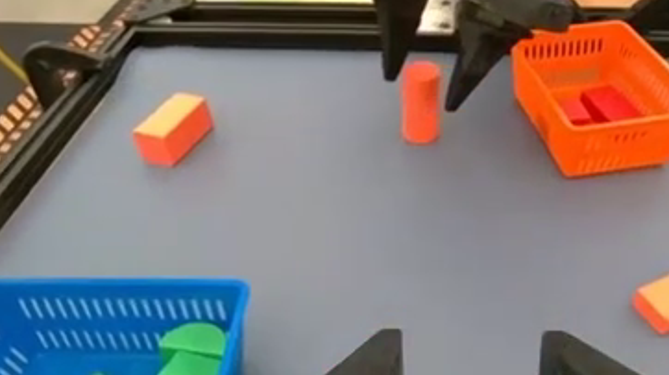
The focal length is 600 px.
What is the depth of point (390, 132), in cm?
51.9
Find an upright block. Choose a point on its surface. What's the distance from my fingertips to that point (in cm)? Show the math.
Where the fingertips would meet: pixel (474, 363), depth: about 11.0 cm
Upright block: pixel (418, 102), depth: about 48.2 cm
Forward = object depth - fingertip depth = 48.2 - 11.0 = 37.2 cm
Right of the fingertips: about -1.0 cm
Down from the fingertips: about -14.5 cm
Straight-line distance = sqrt(forward^2 + right^2 + down^2) = sqrt(37.2^2 + (-1.0)^2 + (-14.5)^2) = 39.9 cm
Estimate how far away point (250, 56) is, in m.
0.610
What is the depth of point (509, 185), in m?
0.468
